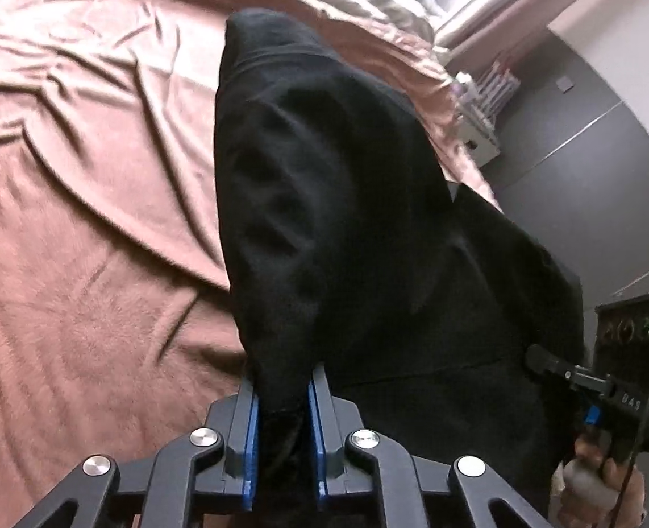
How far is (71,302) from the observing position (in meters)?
0.156

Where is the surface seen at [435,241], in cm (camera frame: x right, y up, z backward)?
(6.3, 1.3, -19.2)

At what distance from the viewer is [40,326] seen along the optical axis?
0.138 metres

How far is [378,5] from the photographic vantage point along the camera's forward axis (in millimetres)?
781

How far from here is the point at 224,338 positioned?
0.207m

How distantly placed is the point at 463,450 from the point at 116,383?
0.183m

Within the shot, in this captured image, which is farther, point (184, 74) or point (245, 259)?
point (184, 74)

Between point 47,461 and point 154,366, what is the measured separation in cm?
8.4

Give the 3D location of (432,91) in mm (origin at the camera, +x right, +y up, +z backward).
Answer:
(256, 391, -705)

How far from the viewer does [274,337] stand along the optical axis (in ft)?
0.327

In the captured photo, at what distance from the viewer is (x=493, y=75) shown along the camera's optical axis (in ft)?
4.634

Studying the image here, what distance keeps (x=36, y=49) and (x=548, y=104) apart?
1895 mm

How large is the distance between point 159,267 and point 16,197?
11.2cm

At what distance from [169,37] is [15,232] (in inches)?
13.03

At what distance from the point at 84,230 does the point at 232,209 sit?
0.437 ft

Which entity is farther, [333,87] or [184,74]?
[184,74]

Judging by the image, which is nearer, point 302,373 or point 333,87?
point 302,373

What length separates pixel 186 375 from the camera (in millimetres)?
183

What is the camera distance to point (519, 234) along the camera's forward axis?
22.0cm

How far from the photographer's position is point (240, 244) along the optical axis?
0.367 feet

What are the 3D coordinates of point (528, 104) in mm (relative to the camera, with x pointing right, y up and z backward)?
(1062, 809, -1434)

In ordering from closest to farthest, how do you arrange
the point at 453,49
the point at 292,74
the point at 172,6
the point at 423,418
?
the point at 292,74 < the point at 423,418 < the point at 172,6 < the point at 453,49

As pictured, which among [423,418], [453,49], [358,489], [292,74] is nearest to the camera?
[358,489]
